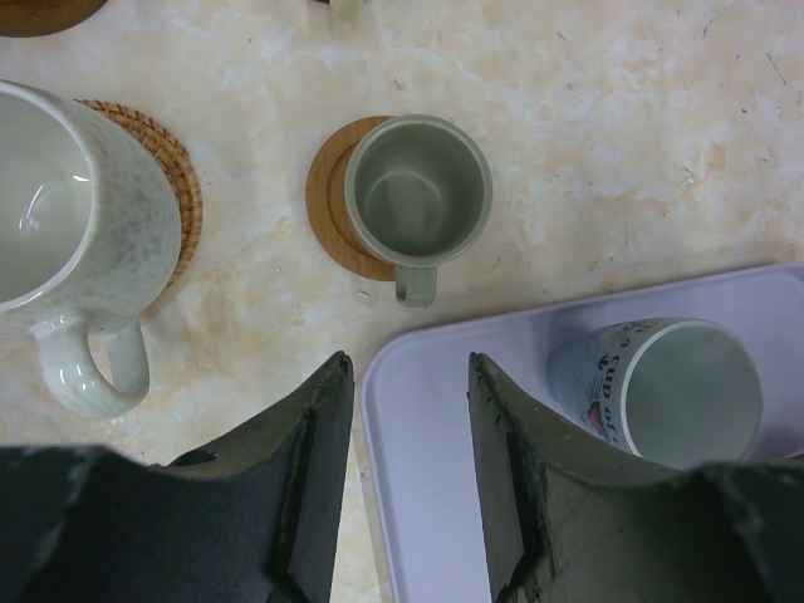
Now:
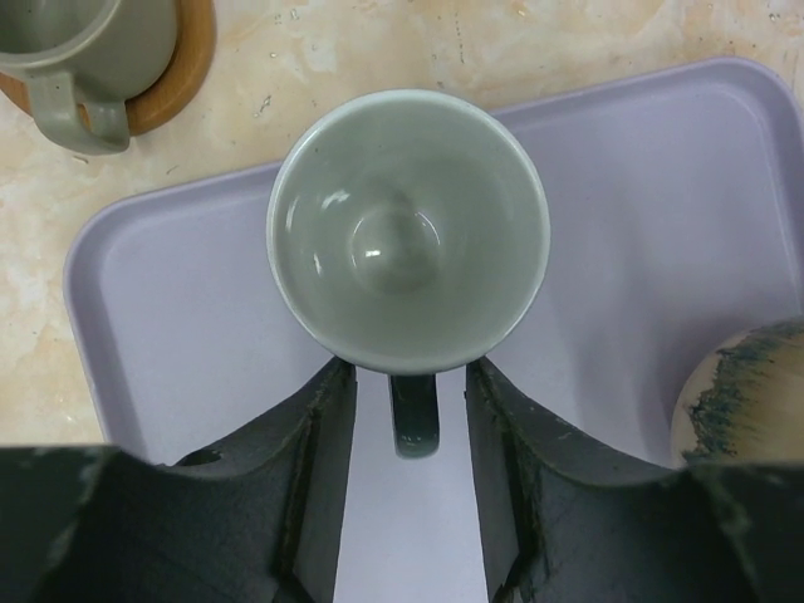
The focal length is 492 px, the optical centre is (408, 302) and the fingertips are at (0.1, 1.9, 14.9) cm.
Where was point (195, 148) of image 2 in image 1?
[445, 292]
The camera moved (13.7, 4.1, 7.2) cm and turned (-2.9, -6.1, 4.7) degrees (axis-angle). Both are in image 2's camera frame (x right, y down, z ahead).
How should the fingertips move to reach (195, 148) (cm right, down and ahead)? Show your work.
Same point in image 1: (445, 292)
Lens distortion: small
With the camera's turn undone = (445, 292) rotated by (2.9, 6.1, -4.7) degrees = (496, 262)
Shift in x = 496 - 195 = 301 px
Pixels from centre = 496 - 408 = 88 px
Depth = (focal length × move right - pixels from centre × move ahead) / shift = (492 × 13.7 - 88 × 7.2) / 301 = (6740.4 - 633.6) / 301 = 6106.8 / 301 = 20.3 cm
Right of the camera = (x - centre x) × depth / focal length = (195 - 408) × 20.3 / 492 = -8.8 cm
Down from the camera = (y - centre y) × depth / focal length = (148 - 302) × 20.3 / 492 = -6.4 cm
Offset = (right, down, depth) - fingertips = (-8.8, -6.4, 20.3) - (0.1, 1.9, 14.9) = (-8.9, -8.3, 5.4) cm
Between the fingers? no
